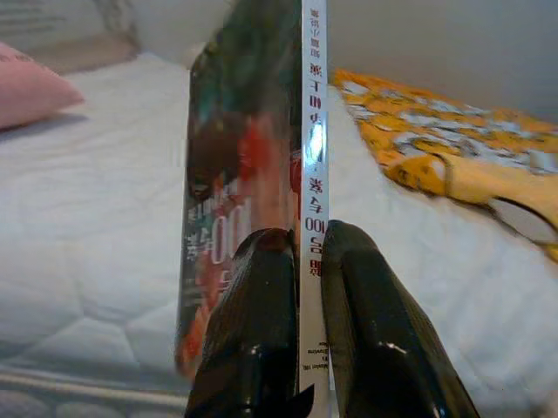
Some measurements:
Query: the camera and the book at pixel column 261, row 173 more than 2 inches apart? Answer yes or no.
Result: yes
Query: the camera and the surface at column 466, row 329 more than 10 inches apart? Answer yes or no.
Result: yes
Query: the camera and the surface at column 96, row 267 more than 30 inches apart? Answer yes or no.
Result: no
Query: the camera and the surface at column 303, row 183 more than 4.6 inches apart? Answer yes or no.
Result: no
